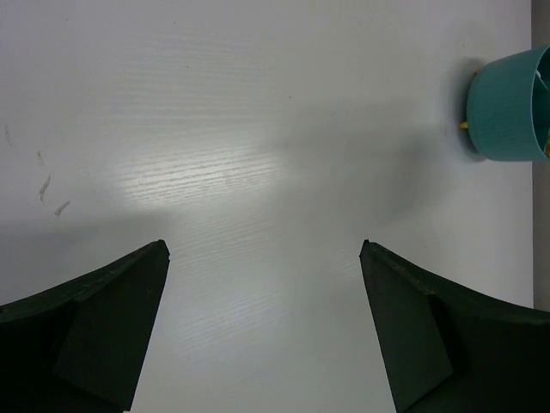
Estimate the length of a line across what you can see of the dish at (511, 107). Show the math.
Real size ≈ 13.6 cm
Opposite edges: (504, 58), (504, 160)
Apparent size = 160 - 58 = 102 px
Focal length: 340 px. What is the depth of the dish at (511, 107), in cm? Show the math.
Depth = focal length * real size / apparent size = 340 * 13.6 / 102 = 45.3 cm
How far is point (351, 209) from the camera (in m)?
0.381
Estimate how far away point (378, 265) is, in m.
0.126
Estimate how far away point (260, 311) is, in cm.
32.6
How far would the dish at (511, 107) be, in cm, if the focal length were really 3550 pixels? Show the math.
Depth = focal length * real size / apparent size = 3550 * 13.6 / 102 = 473.3 cm
